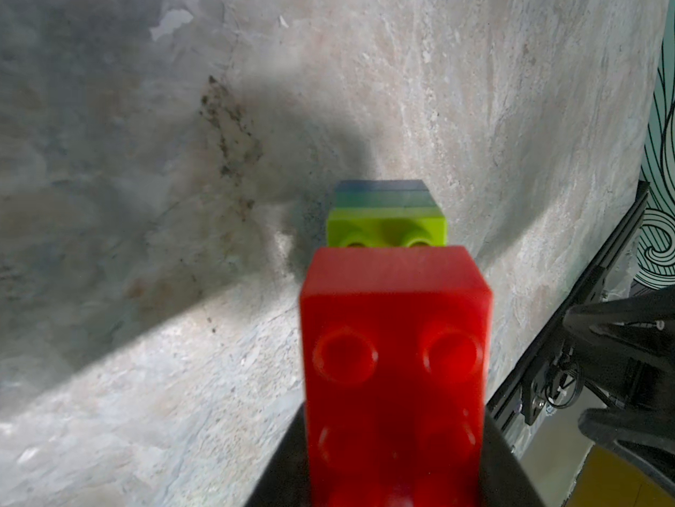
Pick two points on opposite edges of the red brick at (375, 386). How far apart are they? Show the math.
Physical span: about 3.2 cm
Opposite edges: (306, 386), (483, 386)
Span in pixels = 483 - 306 = 177 px
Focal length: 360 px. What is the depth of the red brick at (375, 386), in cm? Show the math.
Distance = focal length * physical span / span in pixels = 360 * 3.2 / 177 = 6.5 cm
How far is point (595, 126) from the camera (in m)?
0.328
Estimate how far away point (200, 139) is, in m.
0.102
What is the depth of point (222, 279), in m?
0.115
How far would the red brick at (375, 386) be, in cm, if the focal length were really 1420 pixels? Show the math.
Distance = focal length * physical span / span in pixels = 1420 * 3.2 / 177 = 25.7 cm
